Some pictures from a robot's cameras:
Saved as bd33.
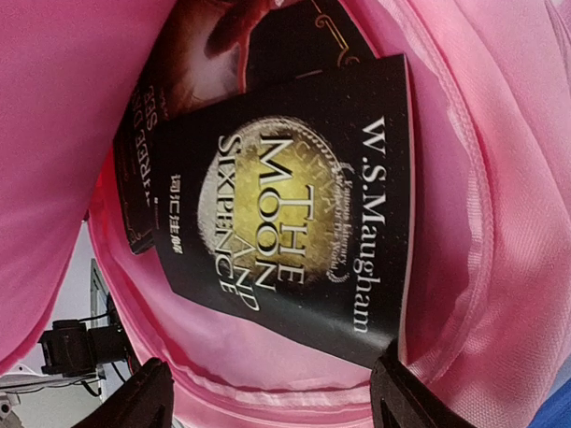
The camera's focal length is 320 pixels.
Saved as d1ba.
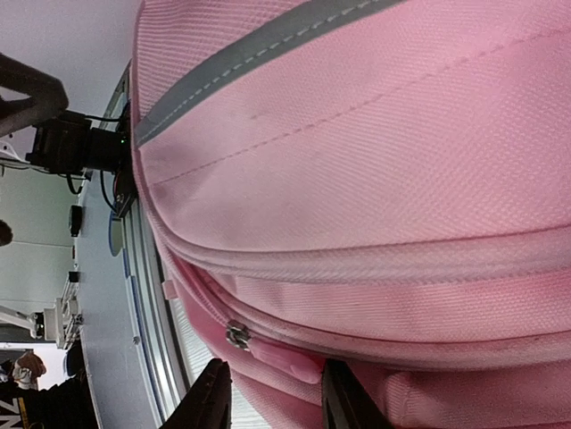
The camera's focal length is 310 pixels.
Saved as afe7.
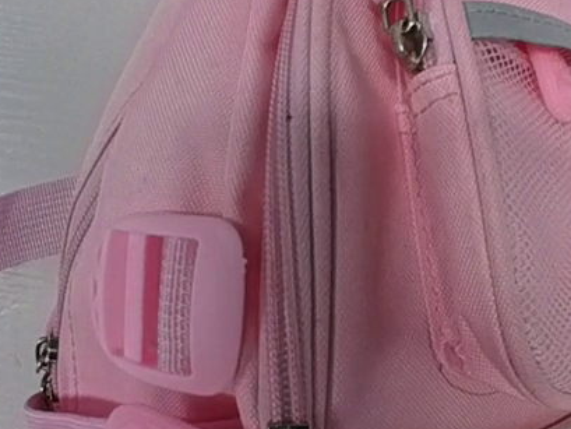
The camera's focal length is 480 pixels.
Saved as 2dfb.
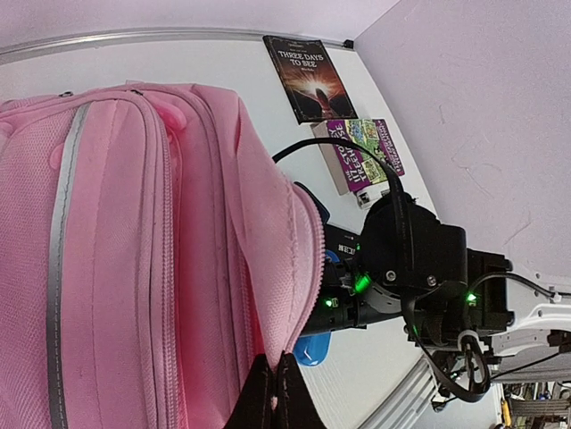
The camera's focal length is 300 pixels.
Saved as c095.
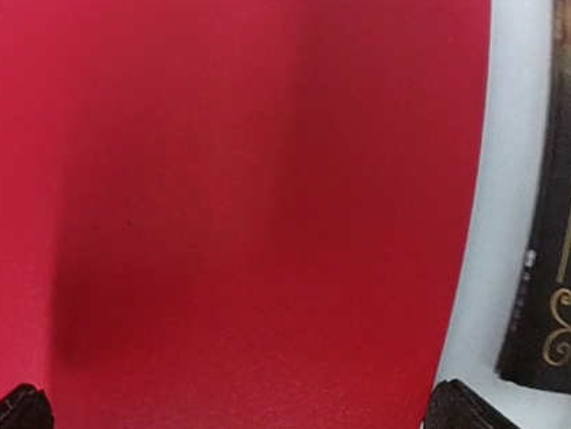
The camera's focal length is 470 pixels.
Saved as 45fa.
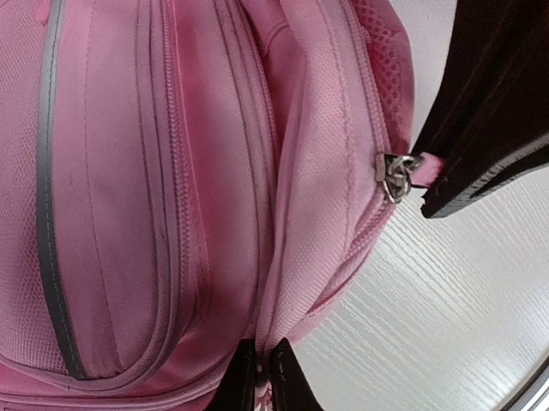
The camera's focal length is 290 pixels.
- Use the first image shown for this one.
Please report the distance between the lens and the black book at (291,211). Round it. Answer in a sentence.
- That's 12 centimetres.
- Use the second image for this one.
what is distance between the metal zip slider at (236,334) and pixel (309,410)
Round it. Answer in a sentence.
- That's roughly 4 centimetres.
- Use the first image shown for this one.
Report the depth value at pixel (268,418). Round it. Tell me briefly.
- Somewhere near 15 centimetres.
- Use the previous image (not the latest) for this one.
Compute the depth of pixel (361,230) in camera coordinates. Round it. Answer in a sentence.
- The depth is 10 centimetres.
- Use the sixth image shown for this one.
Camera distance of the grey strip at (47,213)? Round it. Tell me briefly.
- Estimated at 10 centimetres.
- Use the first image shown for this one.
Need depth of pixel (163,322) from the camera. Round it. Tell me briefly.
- Around 21 centimetres.
